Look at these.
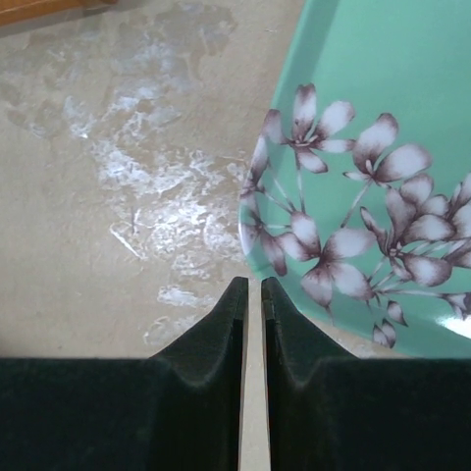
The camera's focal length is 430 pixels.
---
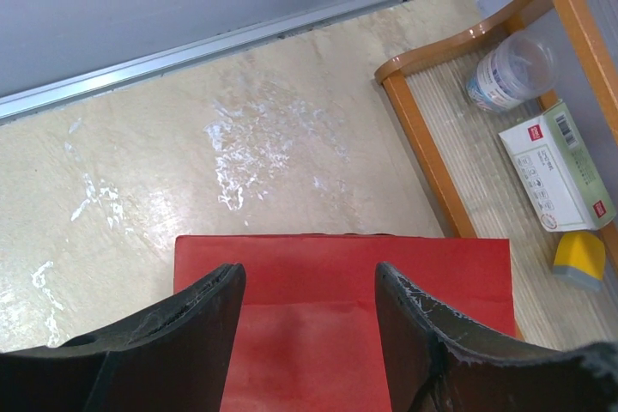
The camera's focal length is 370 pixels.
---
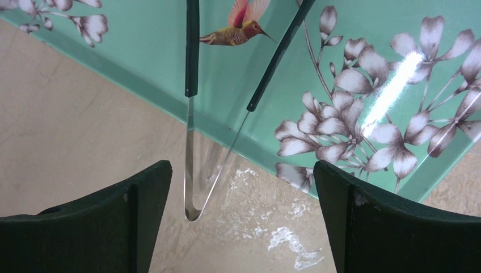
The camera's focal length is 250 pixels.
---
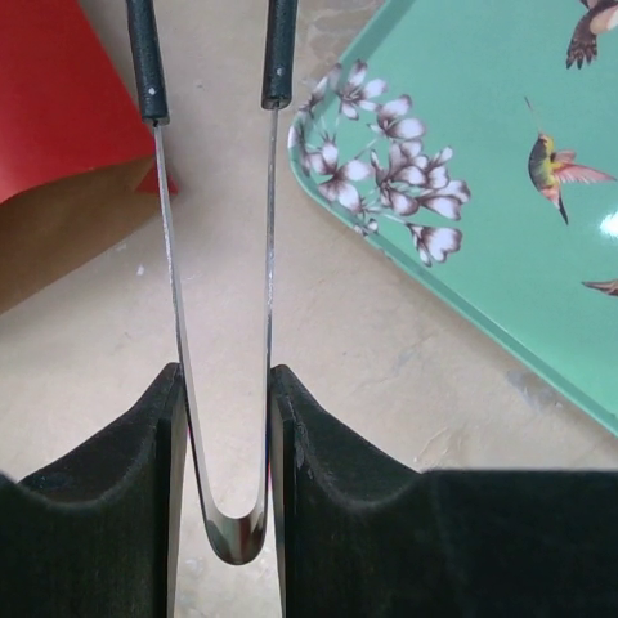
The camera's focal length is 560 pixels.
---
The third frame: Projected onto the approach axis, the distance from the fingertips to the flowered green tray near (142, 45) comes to 11.6 centimeters.
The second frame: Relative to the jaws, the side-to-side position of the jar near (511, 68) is 16.7 centimeters right.
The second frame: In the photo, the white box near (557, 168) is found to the right of the gripper.
